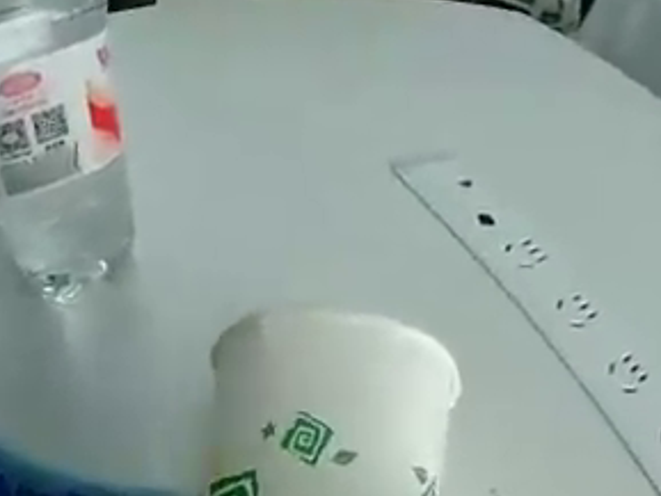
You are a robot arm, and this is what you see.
What's the camera depth reading for the bottle @ 42,74?
A: 18.6 cm
B: 36.7 cm
C: 13.2 cm
D: 26.1 cm
C: 13.2 cm
How far off is the cup @ 325,485 from whoever took this picture?
A: 29.0 cm
B: 9.2 cm
C: 19.8 cm
D: 13.5 cm
B: 9.2 cm
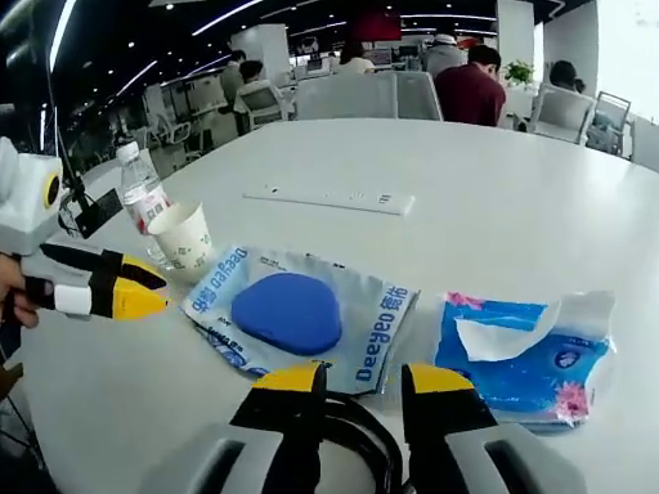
What's the camera depth reading for the paper cup @ 187,236?
A: 13.8 cm
B: 19.8 cm
C: 40.2 cm
D: 28.2 cm
D: 28.2 cm
How far off is the round white table @ 539,212 from whoever took this picture?
A: 15.3 cm
B: 70.7 cm
C: 32.9 cm
C: 32.9 cm
